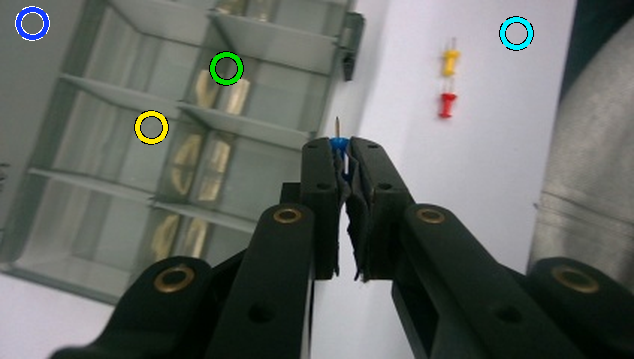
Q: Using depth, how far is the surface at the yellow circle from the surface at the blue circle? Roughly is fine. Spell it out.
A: One hundred five millimetres
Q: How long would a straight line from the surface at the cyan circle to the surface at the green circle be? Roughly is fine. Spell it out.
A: One hundred seventy-six millimetres
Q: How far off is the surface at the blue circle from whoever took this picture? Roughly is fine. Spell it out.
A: Two hundred three millimetres
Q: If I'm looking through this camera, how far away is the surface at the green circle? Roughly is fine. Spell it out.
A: One hundred ninety-three millimetres
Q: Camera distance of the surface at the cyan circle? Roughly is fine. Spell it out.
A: One hundred ninety-three millimetres
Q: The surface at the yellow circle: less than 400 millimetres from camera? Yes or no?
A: Yes
